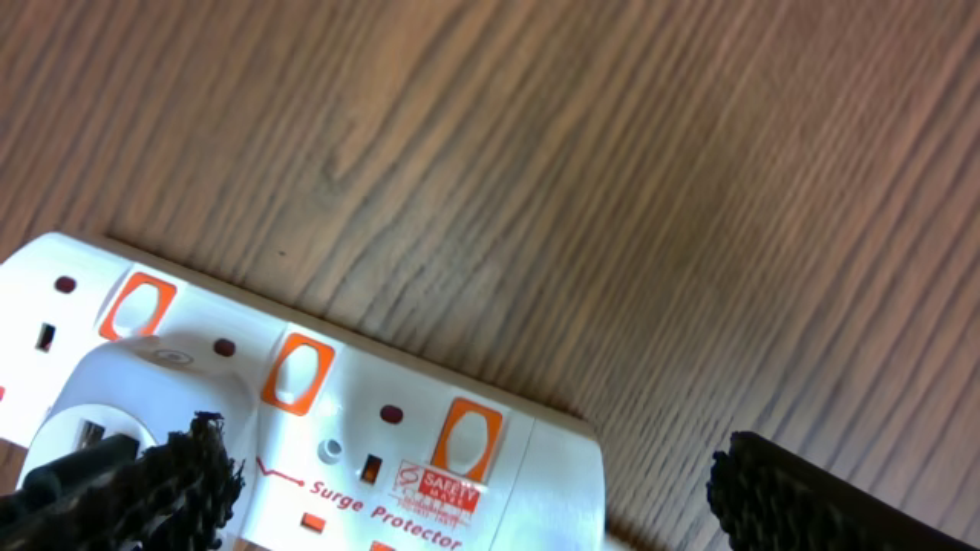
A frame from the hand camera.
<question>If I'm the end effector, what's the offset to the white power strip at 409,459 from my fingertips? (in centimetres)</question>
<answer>The displacement from the fingertips to the white power strip at 409,459 in the end-effector frame is 2.2 centimetres to the left, 3.7 centimetres down and 3.5 centimetres forward.</answer>
